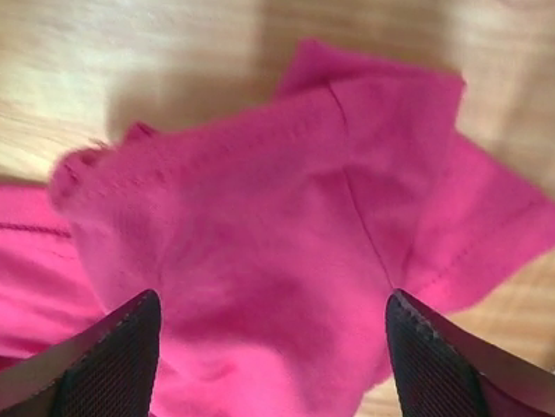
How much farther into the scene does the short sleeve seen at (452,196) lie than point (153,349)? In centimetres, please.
3.5 centimeters
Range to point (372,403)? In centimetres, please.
24.9 centimeters
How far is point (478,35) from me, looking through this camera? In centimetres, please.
14.6 centimeters
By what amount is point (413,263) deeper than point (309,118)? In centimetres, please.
4.0 centimeters
